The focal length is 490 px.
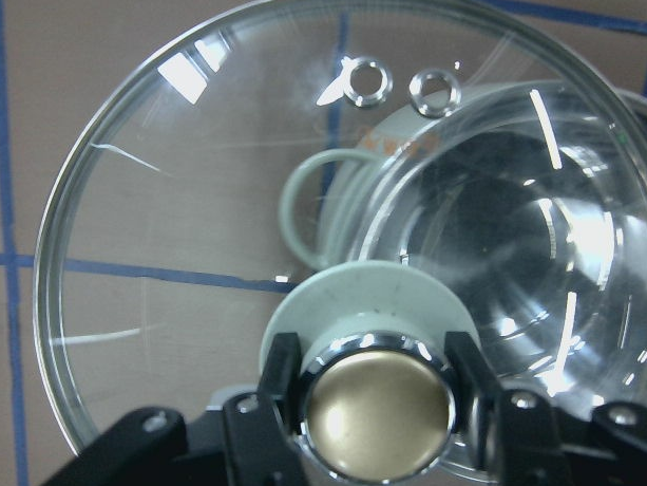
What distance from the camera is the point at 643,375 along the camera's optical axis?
193 mm

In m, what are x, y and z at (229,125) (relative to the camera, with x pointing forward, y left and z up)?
(0.359, 0.068, 0.085)

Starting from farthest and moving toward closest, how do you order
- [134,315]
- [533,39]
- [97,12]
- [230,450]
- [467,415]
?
[134,315] > [97,12] > [533,39] > [467,415] > [230,450]

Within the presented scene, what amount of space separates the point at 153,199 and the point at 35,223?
92 mm

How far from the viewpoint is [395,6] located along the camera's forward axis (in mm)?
168

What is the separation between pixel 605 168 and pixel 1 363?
455 millimetres

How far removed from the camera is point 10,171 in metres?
0.375

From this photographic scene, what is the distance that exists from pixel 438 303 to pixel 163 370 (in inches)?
13.41

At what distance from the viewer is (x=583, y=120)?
176 mm

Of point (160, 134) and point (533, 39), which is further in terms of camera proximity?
point (160, 134)

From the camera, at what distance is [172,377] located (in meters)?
0.423

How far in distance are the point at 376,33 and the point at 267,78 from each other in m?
0.087

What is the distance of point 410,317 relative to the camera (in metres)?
0.137

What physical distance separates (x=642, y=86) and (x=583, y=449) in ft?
1.232

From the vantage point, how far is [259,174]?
15.05 inches

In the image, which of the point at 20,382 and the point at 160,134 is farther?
the point at 20,382

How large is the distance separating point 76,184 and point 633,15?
1.309 ft

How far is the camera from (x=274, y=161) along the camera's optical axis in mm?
374

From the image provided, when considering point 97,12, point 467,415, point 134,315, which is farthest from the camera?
point 134,315

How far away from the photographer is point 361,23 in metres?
0.351

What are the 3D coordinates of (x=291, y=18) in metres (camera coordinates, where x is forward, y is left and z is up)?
(0.171, 0.011, 0.078)

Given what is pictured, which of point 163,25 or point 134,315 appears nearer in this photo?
point 163,25

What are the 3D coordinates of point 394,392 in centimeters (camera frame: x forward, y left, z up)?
(12.5, -1.8, -3.8)
